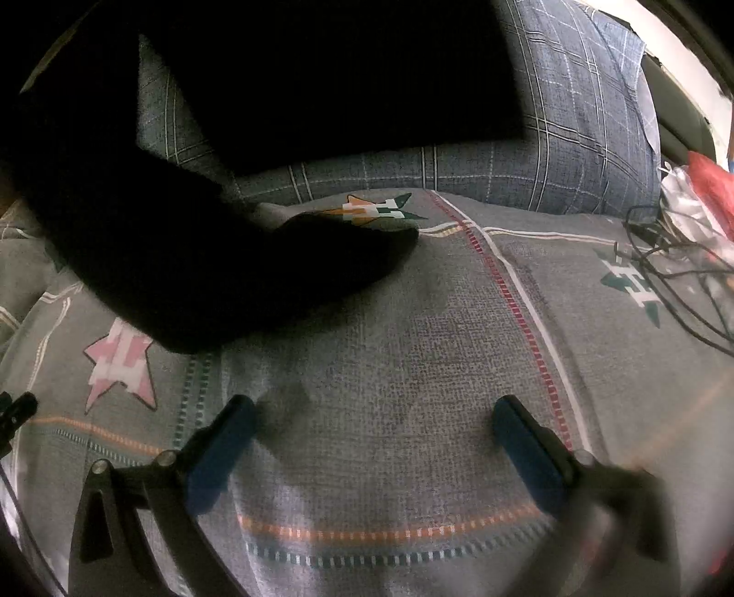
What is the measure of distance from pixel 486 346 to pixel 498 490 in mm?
70

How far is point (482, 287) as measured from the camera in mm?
162

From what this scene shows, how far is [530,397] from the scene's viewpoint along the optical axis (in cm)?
11.2

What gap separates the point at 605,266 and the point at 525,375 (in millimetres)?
163

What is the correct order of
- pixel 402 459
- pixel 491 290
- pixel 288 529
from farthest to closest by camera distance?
pixel 491 290 > pixel 402 459 > pixel 288 529

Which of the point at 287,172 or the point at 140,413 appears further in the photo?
the point at 287,172

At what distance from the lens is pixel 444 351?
0.432 ft

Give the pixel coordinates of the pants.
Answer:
[206,256]

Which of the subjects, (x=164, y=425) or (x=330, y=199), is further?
(x=330, y=199)

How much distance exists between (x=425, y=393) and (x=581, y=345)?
9.8 cm

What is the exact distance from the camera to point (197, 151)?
254 millimetres

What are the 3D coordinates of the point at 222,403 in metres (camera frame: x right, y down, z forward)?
(-0.068, 0.040, 0.111)

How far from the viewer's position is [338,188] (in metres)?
0.312

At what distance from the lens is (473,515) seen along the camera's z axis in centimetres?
8.1

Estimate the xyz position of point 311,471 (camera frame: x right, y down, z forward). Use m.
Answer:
(-0.023, 0.059, 0.093)

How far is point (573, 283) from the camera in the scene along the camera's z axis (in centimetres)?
16.5

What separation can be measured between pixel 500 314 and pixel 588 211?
1.168ft

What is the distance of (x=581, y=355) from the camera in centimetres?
12.4
